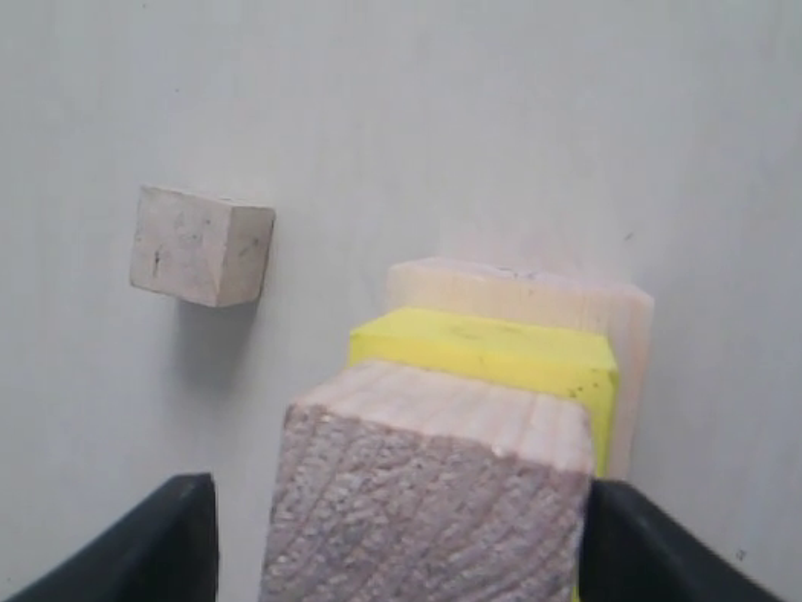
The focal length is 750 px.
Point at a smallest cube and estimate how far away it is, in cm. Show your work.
Location: (200, 246)
Endpoints: (133, 237), (268, 262)
Span in pixels = sqrt((268 - 133)^2 + (262 - 237)^2) = 137 px
Actual span ≈ 5.5 cm
Depth = focal length * actual span / span in pixels = 750 * 5.5 / 137 = 30.1 cm
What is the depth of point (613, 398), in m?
0.162
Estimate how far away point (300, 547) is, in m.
0.124
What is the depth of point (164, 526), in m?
0.096
